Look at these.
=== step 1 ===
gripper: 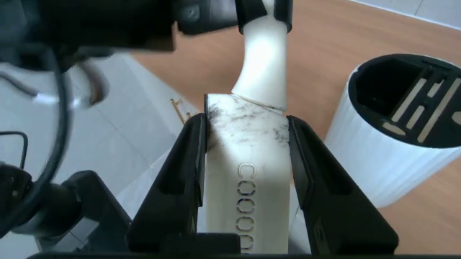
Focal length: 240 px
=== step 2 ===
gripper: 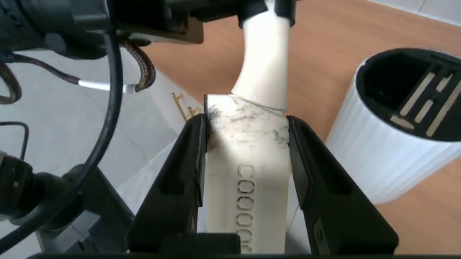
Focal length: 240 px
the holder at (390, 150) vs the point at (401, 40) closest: holder at (390, 150)
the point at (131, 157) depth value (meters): 1.28
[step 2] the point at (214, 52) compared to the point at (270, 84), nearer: point at (270, 84)
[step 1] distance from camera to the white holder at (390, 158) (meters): 0.27
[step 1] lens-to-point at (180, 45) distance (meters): 0.81
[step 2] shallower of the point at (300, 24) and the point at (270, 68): point at (270, 68)
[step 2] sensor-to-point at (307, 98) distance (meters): 0.56
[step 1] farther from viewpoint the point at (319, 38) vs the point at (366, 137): point at (319, 38)
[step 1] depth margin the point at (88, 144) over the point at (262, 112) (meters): 0.89
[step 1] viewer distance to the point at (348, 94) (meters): 0.30
